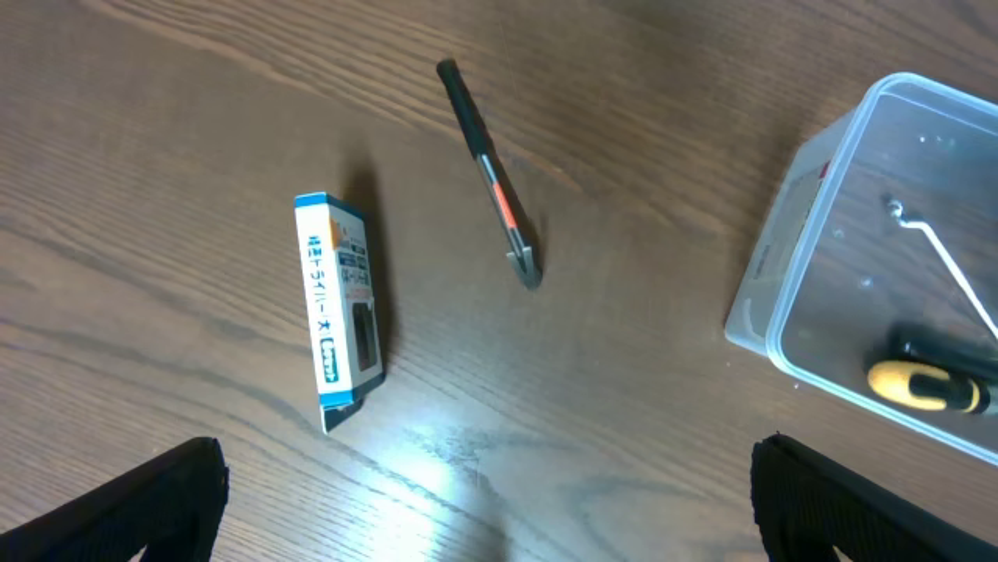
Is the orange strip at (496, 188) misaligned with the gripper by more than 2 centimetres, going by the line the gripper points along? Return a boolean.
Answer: true
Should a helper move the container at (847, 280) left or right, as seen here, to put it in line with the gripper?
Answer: left
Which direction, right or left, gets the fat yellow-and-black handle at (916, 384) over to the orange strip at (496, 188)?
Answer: left
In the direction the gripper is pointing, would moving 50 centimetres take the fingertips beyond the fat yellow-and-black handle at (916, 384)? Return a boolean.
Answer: true
